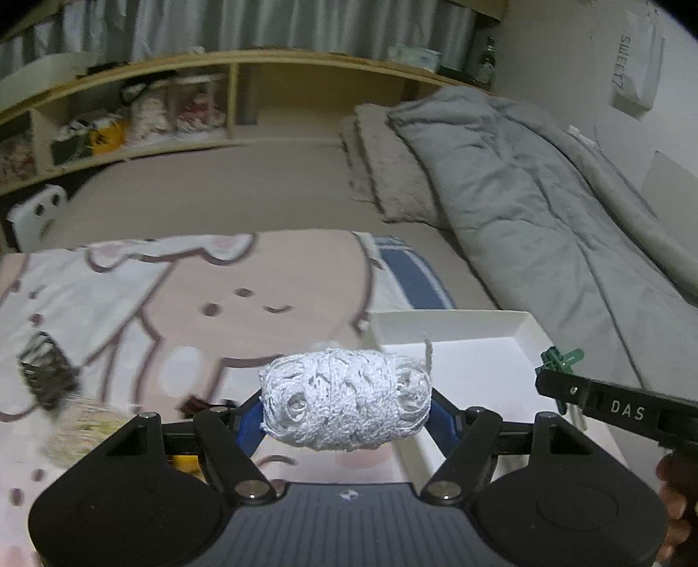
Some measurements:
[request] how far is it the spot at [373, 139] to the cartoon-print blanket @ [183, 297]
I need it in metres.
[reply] Best guess: 0.577 metres.
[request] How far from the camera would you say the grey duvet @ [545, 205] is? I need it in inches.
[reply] The grey duvet @ [545, 205] sits about 20.5 inches away.
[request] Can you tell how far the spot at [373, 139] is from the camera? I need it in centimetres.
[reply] The spot at [373, 139] sits about 69.6 centimetres away.
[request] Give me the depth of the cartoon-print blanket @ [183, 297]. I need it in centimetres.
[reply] 38.4 centimetres or so.
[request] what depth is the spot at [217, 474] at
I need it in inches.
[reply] 2.6 inches.
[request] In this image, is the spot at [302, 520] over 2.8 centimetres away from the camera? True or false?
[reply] true
